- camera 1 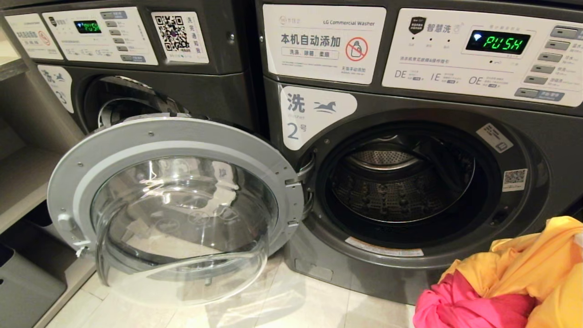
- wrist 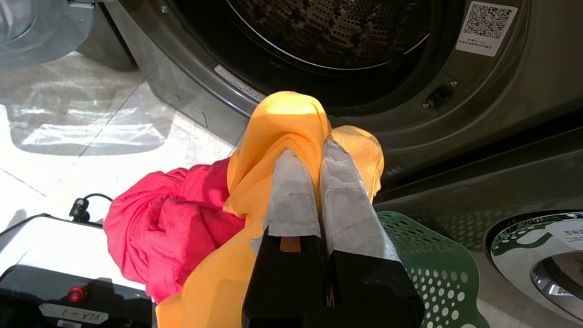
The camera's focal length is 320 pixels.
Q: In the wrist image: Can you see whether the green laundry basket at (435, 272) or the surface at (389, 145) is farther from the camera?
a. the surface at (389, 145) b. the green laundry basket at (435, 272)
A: b. the green laundry basket at (435, 272)
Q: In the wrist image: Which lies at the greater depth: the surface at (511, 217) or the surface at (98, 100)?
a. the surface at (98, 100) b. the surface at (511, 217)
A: a. the surface at (98, 100)
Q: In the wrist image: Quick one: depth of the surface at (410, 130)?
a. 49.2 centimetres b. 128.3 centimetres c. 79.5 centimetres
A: a. 49.2 centimetres
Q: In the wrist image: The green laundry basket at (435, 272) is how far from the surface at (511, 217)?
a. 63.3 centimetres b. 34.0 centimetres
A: b. 34.0 centimetres
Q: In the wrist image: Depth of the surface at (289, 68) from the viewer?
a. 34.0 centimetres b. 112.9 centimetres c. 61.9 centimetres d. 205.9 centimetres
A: c. 61.9 centimetres
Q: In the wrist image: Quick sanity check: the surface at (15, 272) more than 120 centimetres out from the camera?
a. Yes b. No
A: b. No
